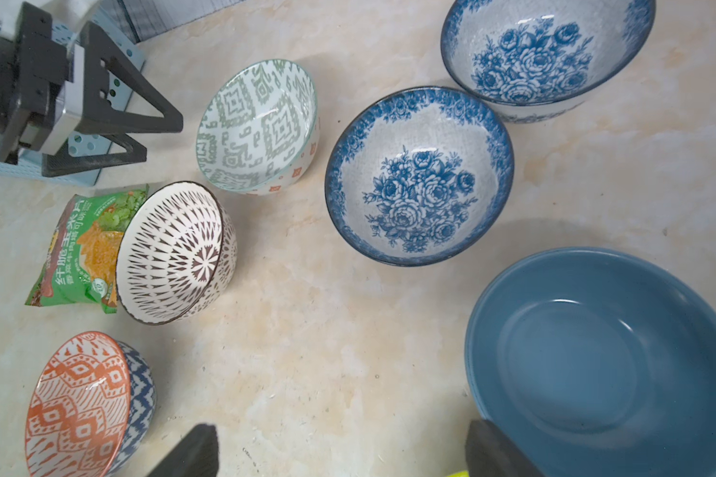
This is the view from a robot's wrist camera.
Relative to the claw's center line in the wrist camera, how far up or down is the blue-white floral bowl near (550,20)?
11.8 centimeters up

How far ahead of the fingertips, along the approach axis, is the white lattice bowl near (176,255)?
18.8 centimeters

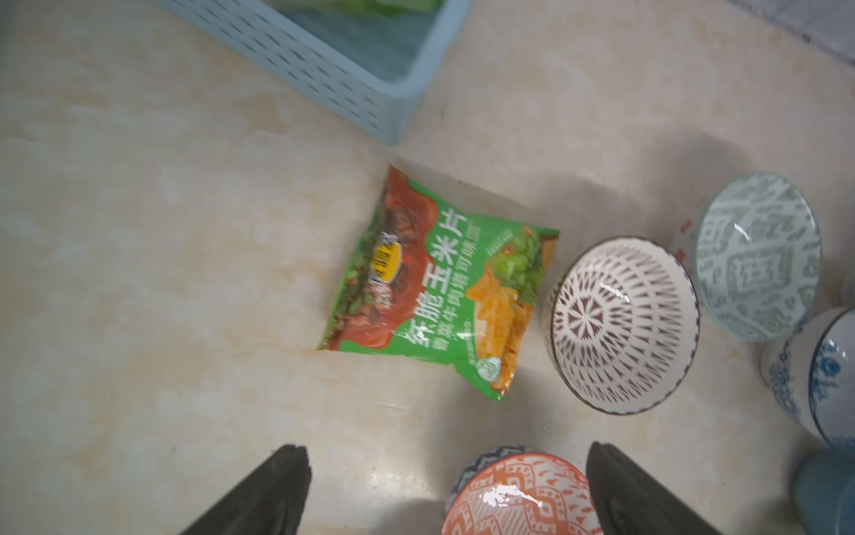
How far ahead of the fingertips, along the approach axis, is the snack bag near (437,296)?
11.2 centimeters

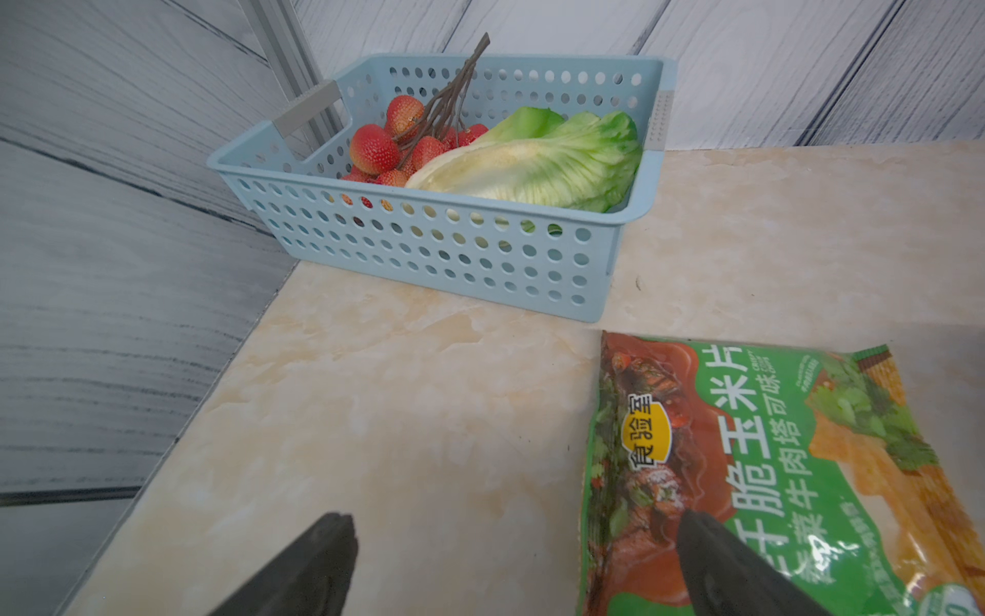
How far ahead of the fingertips, along the approach axis, is the green snack bag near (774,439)?
4.0 centimeters

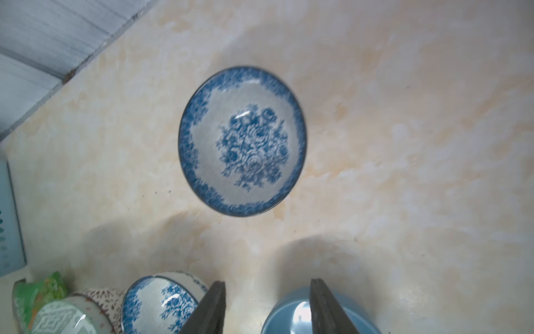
How far ahead of the fingertips, along the approach axis, is the plain blue bowl near (288,319)?
5.1 centimeters

